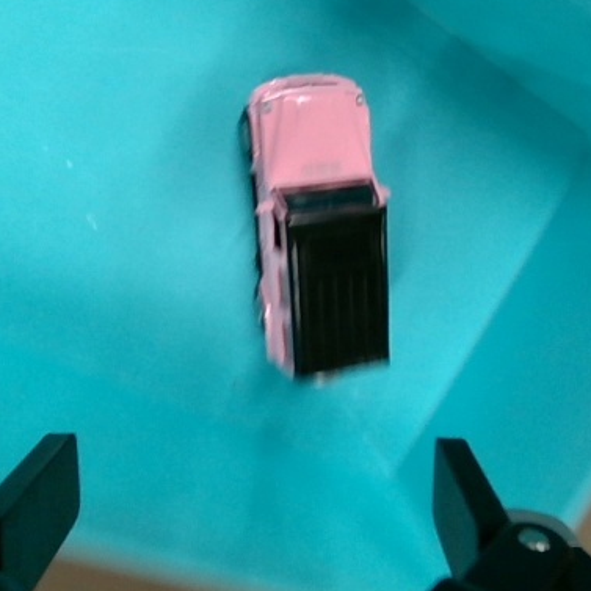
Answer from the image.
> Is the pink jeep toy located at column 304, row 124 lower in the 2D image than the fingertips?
no
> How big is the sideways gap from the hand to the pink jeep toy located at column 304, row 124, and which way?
1.2 centimetres to the right
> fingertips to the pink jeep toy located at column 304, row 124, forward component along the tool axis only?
8.9 centimetres
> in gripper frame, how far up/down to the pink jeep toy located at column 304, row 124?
9.2 centimetres up
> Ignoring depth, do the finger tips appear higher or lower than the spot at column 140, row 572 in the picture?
higher
